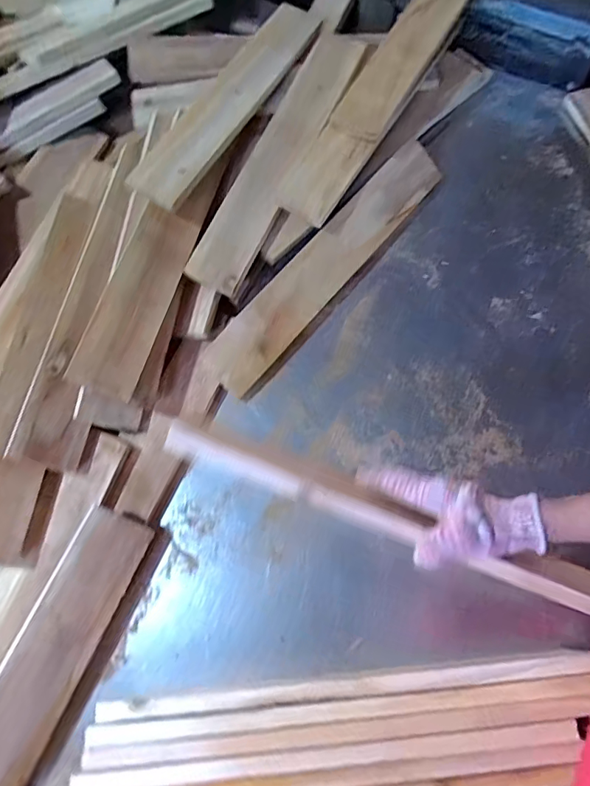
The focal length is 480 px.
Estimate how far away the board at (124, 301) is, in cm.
62.7
